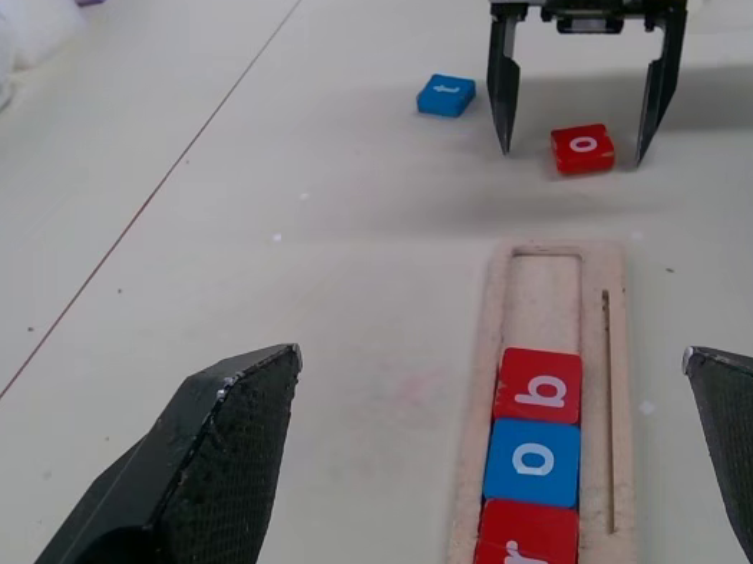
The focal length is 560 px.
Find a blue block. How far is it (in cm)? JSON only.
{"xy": [532, 459], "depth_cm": 19.3}
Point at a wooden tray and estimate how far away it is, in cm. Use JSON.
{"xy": [554, 297], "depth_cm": 24.3}
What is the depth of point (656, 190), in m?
0.281
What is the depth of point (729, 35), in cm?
36.7
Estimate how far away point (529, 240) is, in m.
0.268
